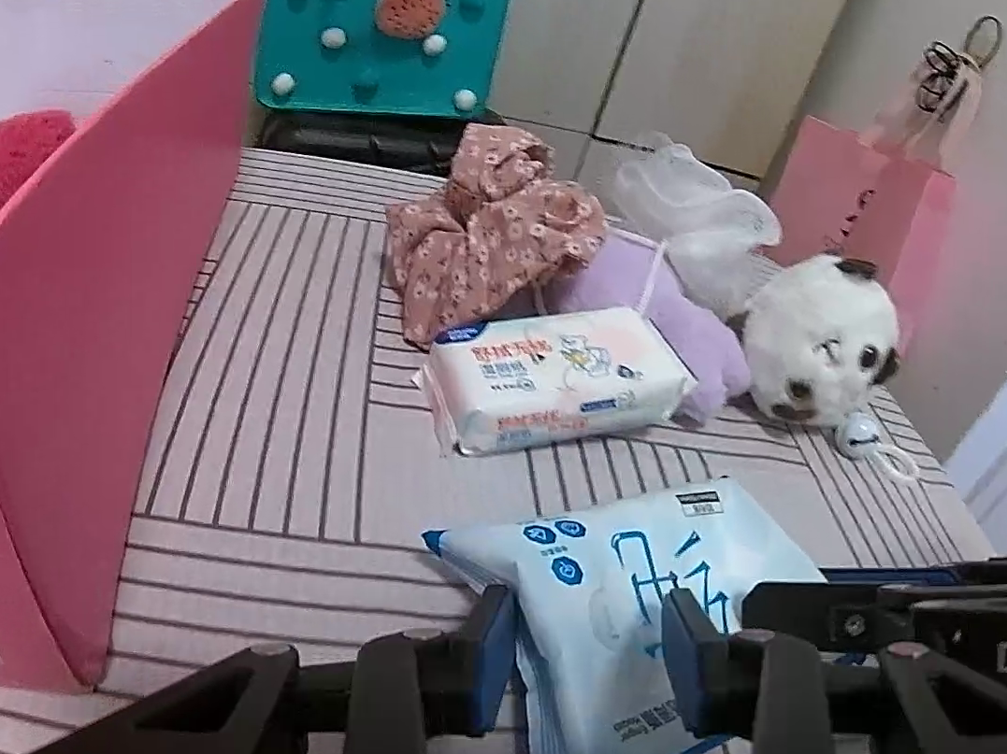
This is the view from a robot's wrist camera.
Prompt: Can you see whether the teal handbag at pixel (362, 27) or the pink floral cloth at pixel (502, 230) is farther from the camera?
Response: The teal handbag.

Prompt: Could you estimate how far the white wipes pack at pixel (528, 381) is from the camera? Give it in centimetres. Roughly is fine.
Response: Approx. 22 centimetres.

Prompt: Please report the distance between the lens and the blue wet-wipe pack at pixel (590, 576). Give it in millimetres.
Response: Approx. 168 millimetres.

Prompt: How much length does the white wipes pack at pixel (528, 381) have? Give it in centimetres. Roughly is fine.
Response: Approx. 9 centimetres.

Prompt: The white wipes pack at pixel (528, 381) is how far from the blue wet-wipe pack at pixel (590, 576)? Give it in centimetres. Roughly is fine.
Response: Approx. 8 centimetres.

